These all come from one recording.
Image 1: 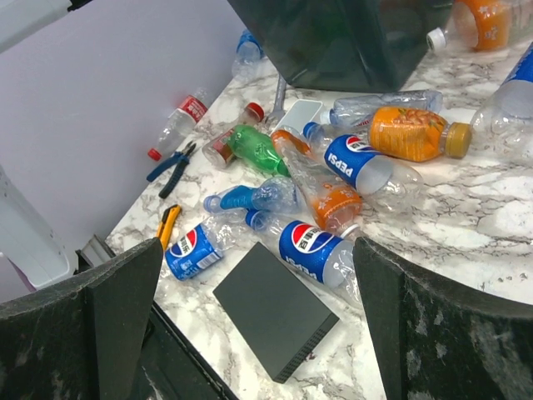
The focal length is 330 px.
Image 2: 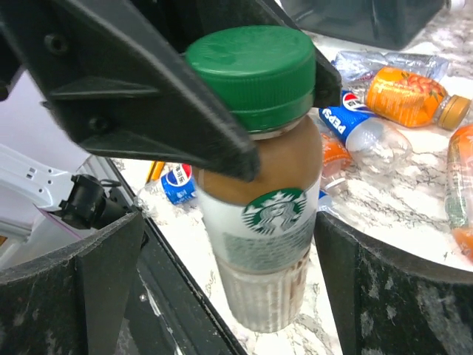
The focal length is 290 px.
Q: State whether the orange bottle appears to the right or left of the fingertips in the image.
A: Right
